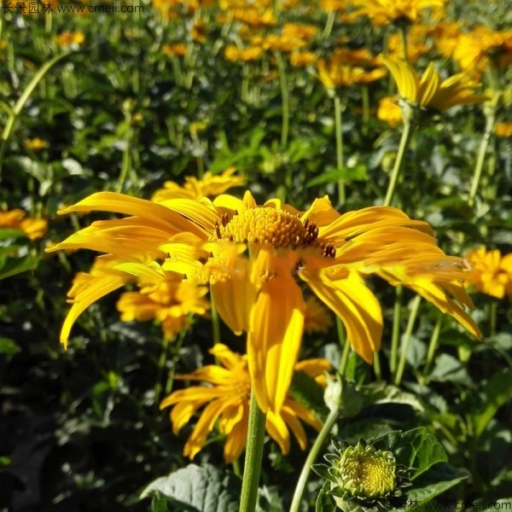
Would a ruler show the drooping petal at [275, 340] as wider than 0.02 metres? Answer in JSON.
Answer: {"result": false}
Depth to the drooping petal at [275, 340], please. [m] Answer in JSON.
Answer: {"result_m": 0.133}
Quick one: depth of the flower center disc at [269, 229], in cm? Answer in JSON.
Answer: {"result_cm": 16.0}
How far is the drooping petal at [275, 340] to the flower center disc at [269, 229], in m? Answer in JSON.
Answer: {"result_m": 0.033}
